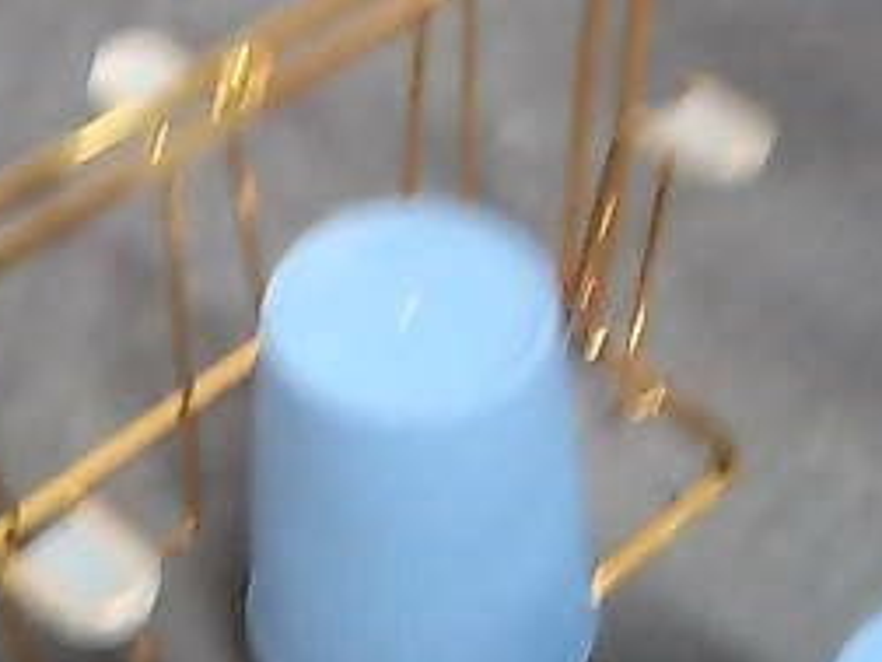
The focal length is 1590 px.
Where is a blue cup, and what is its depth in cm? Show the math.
Location: (418, 607)
Edge pixels: (253, 479), (579, 479)
Size in pixels = 579 - 253 = 326 px
Physical size ≈ 6.5 cm
Depth = focal length · physical size / size in pixels = 1590 · 6.5 / 326 = 31.7 cm
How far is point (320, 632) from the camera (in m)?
0.328
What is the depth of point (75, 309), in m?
0.496
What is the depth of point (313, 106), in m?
0.548
